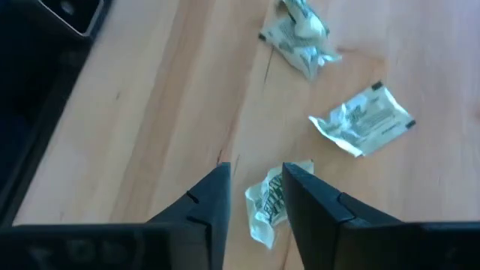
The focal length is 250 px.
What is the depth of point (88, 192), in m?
0.17
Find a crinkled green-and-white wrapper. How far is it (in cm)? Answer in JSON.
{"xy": [264, 194], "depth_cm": 13.8}
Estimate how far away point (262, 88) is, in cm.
17.0
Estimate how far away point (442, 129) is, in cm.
14.5
